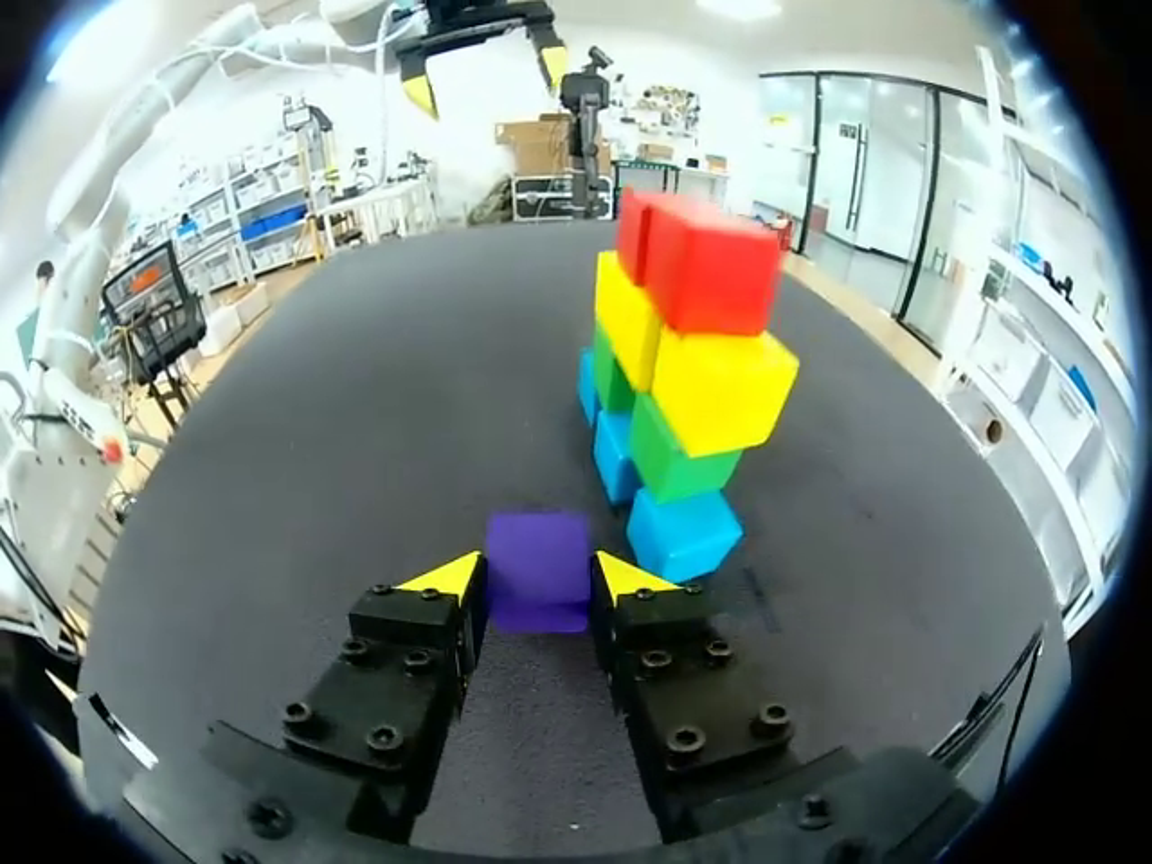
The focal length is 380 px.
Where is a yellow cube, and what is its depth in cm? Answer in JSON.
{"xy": [722, 387], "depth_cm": 8.9}
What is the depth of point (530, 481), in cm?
17.4
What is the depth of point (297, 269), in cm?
316.8
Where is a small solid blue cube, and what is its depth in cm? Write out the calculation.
Pixel: (614, 427)
Endpoints: (609, 415), (621, 503)
Size in the image = sqrt((621 - 609)**2 + (503 - 415)**2) = 89 px
Real size ~ 3.7 cm
Distance = focal length * real size / size in the image = 380 * 3.7 / 89 = 15.8 cm
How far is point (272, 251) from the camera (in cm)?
316.1
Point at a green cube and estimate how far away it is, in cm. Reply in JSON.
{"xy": [674, 477], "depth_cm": 11.3}
